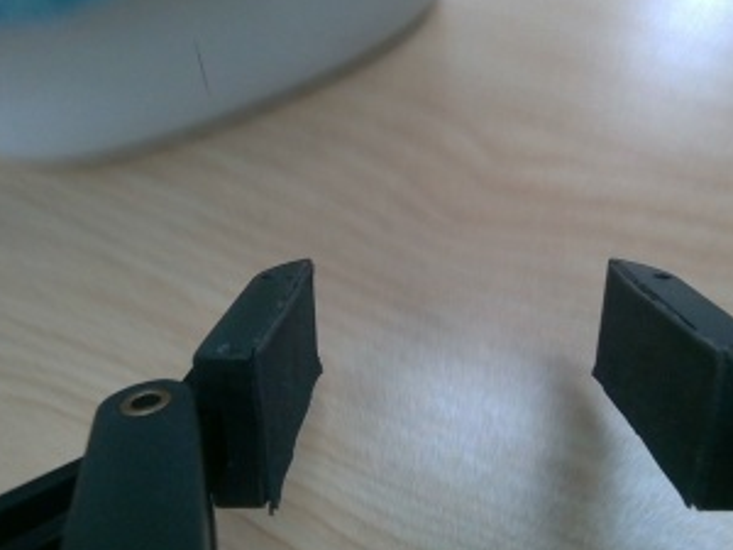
<question>In this picture, how far from the camera is the spot at pixel (274, 301)? Round it. Don't use digits.</question>
<answer>Eight centimetres</answer>
<question>Depth of the spot at pixel (472, 409) from the viewer? Round it. Don't use digits.</question>
<answer>Eleven centimetres</answer>
<question>Looking at this photo, what's the depth of the spot at pixel (726, 121)? Round it. Don't use digits.</question>
<answer>Fifteen centimetres</answer>
<question>Find the distance between the spot at pixel (675, 184) and the camera. Round it. Don't use digits.</question>
<answer>Fourteen centimetres</answer>
<question>Tell me whether the spot at pixel (700, 128) is closer to the camera than the spot at pixel (30, 433). (yes/no)</question>
<answer>No</answer>
<question>The spot at pixel (700, 128) and the spot at pixel (472, 409): distance? Round it. Don't use digits.</question>
<answer>Eleven centimetres</answer>
<question>Looking at this photo, what's the depth of the spot at pixel (704, 138)? Round it. Don't use digits.</question>
<answer>Fifteen centimetres</answer>
